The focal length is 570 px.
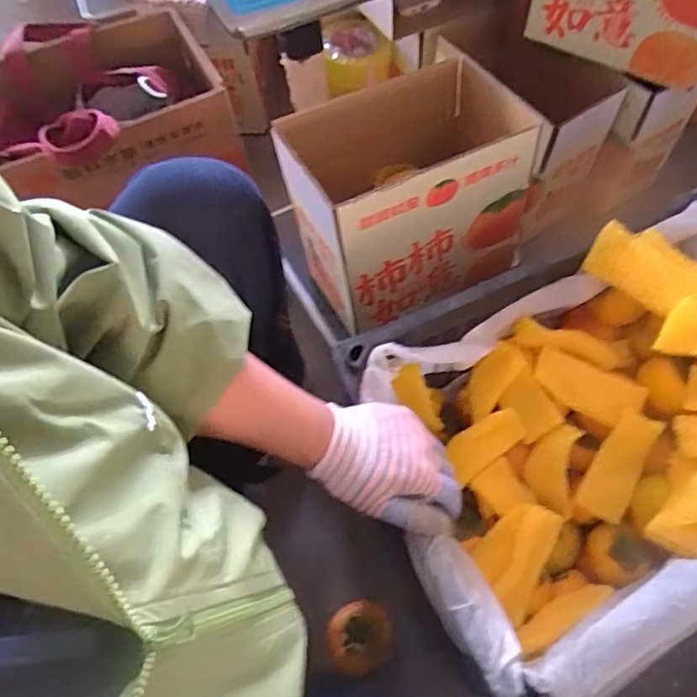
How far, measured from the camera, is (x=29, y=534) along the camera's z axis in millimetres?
208

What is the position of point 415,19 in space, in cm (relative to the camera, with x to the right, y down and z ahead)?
(11.0, -52.3, 88.0)

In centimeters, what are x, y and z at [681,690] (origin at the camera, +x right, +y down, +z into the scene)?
(35.7, 36.4, 59.0)

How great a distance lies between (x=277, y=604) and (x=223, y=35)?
0.830m

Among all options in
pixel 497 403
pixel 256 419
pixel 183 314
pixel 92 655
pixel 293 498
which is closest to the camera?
pixel 92 655

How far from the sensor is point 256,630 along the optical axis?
0.313m

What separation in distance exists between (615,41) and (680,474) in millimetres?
601

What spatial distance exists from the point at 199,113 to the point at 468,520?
632 mm

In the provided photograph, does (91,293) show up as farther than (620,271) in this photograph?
No

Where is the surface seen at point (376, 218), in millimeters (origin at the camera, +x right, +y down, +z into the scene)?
(33, -141, 611)

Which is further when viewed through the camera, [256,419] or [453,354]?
[453,354]

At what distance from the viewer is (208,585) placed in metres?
0.284

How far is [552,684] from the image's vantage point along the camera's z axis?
40.9cm

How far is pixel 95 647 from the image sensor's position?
222 millimetres

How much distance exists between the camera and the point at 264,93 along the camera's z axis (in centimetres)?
102.7

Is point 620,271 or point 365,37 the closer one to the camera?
point 620,271

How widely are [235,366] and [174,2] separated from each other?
0.696 meters

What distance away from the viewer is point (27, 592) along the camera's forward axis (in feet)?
0.694

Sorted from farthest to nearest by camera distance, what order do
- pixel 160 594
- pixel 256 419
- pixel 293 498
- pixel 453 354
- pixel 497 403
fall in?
pixel 293 498, pixel 497 403, pixel 453 354, pixel 256 419, pixel 160 594

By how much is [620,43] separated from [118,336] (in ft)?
2.576

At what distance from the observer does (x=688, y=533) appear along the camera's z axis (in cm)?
51.7

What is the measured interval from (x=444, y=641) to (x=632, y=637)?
0.287m

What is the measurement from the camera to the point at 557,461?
24.38 inches
